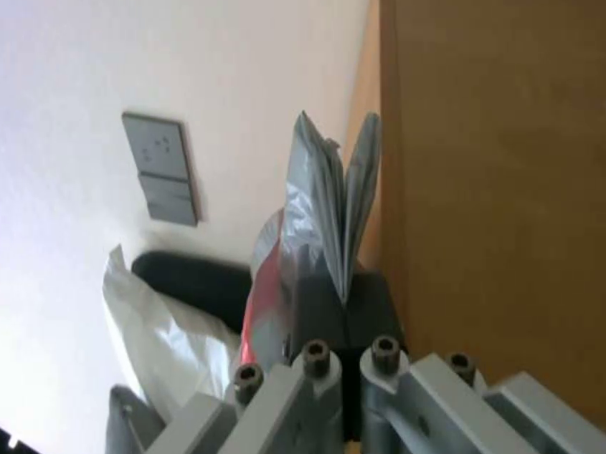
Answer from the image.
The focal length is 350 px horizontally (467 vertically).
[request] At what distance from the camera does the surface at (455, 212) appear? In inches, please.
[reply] 6.8 in
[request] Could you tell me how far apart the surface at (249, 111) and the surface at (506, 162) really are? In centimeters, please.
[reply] 35.7 cm
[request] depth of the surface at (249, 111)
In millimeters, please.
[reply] 484 mm
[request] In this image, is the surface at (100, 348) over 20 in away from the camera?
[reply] yes
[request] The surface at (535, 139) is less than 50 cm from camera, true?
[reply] yes
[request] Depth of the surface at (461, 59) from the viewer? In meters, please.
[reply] 0.242 m
